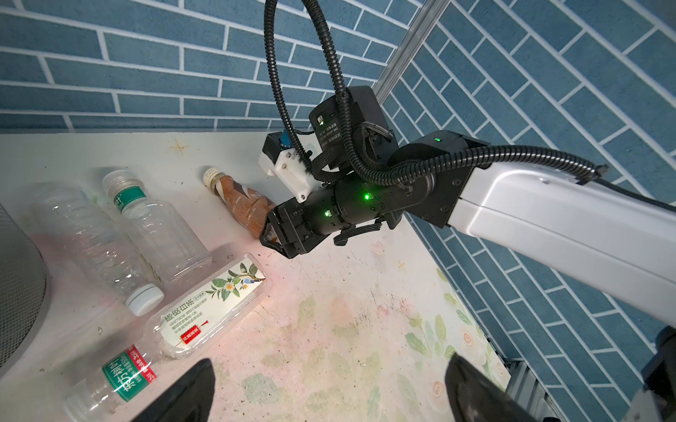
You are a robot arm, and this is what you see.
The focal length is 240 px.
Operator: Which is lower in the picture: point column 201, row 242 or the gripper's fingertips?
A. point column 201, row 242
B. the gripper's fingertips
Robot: B.
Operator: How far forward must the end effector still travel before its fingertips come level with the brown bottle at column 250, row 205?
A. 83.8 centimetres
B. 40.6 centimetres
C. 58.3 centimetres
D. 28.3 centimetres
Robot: D.
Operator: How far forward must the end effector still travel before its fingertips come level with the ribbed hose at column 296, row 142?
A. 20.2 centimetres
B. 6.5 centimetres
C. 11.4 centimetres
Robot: A.
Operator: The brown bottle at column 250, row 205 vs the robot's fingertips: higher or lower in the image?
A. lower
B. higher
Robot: B.
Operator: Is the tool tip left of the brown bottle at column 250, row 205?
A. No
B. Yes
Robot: A.
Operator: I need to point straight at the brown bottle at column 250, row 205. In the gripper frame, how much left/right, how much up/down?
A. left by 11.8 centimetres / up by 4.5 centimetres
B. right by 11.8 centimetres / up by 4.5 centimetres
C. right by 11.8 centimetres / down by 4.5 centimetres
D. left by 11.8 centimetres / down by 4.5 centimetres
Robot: D.
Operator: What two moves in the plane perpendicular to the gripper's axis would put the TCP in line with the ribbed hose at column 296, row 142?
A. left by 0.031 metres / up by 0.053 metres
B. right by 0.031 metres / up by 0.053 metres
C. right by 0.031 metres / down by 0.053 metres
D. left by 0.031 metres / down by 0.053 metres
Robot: A.
